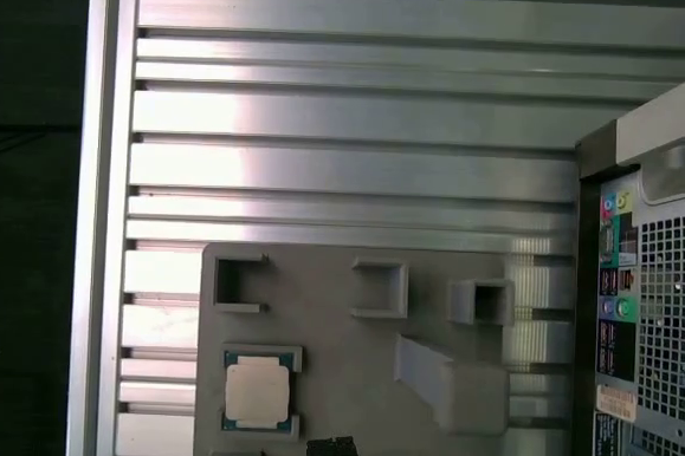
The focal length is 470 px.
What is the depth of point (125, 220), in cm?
34.8
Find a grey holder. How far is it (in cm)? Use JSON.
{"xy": [480, 300], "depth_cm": 32.9}
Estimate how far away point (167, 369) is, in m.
0.344
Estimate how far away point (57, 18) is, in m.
1.214
